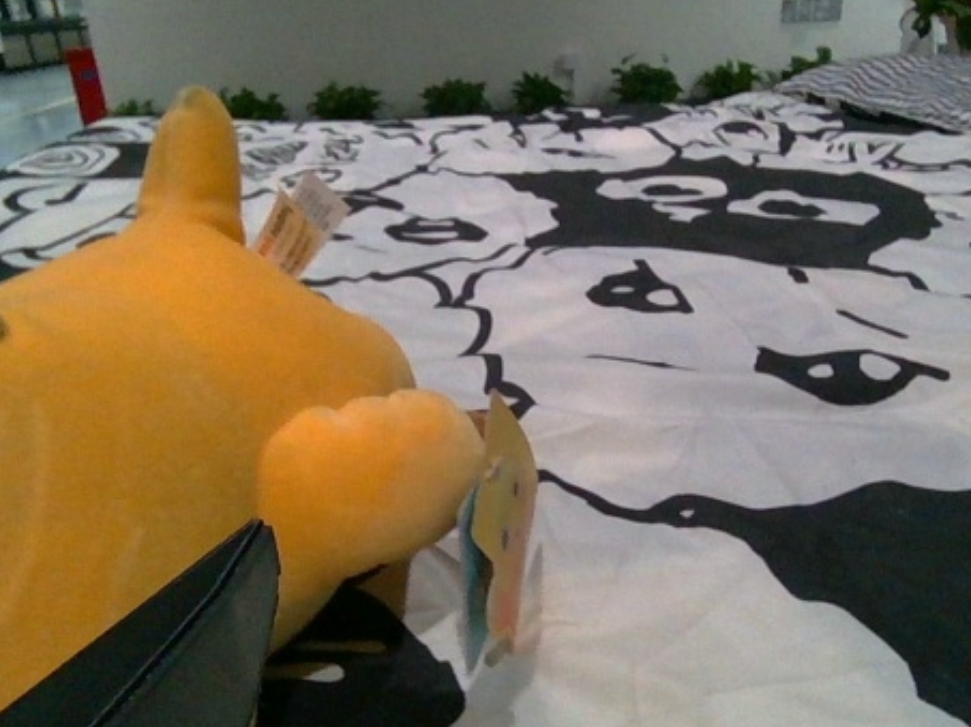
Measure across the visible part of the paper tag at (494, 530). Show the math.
Actual size ~ 7.6 cm
Endpoints: (479, 664), (508, 411)
Size in pixels = sqrt((508 - 479)**2 + (664 - 411)**2) = 255 px
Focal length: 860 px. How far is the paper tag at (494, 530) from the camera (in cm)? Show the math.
Distance = focal length * actual size / size in pixels = 860 * 7.6 / 255 = 25.6 cm
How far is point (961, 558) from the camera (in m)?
0.29
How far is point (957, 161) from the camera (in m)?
0.85
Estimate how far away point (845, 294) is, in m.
0.51
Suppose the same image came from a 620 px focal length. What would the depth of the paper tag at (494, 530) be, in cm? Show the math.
Distance = focal length * actual size / size in pixels = 620 * 7.6 / 255 = 18.5 cm
